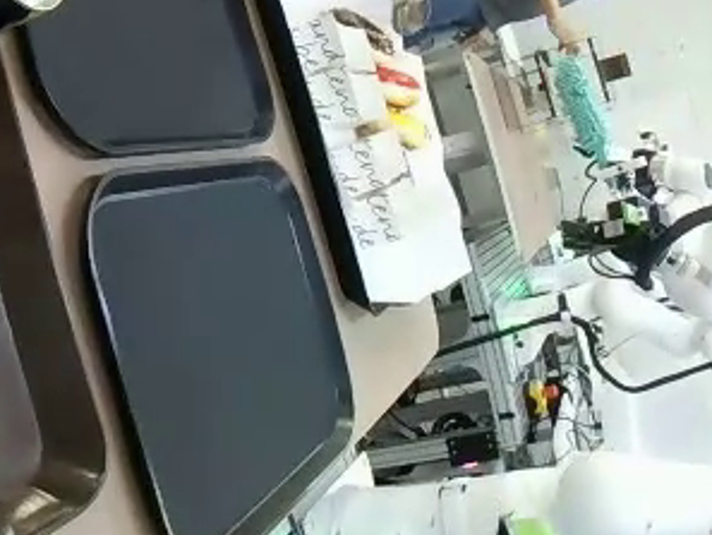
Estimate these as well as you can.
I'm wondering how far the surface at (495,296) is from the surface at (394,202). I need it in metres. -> about 2.08 m
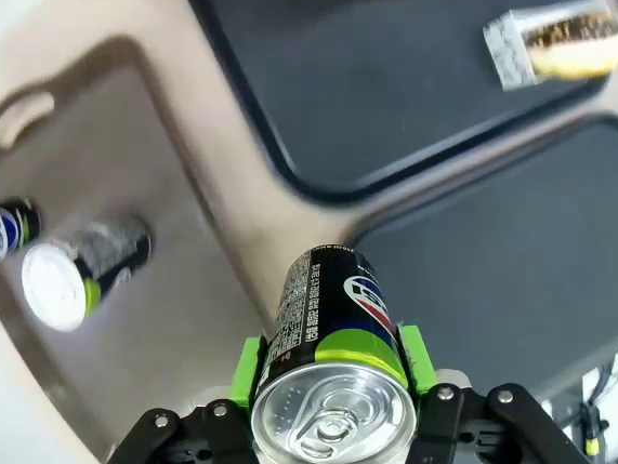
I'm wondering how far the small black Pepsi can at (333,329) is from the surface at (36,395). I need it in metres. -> about 0.47 m
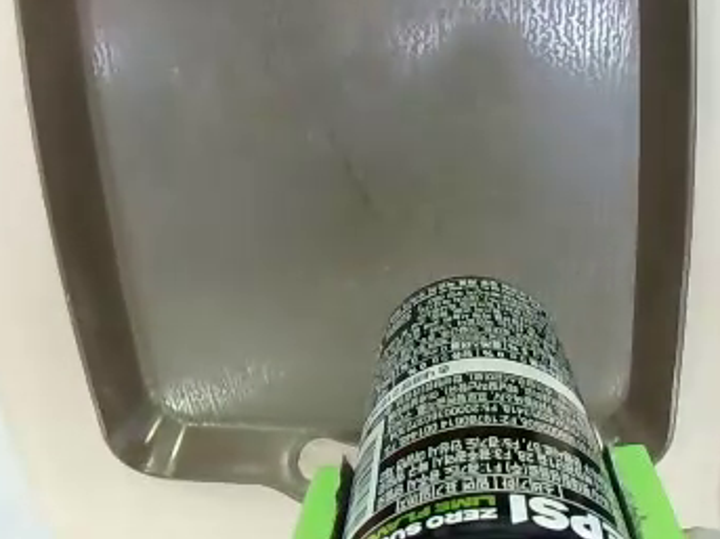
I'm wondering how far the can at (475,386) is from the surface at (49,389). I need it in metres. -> about 0.33 m
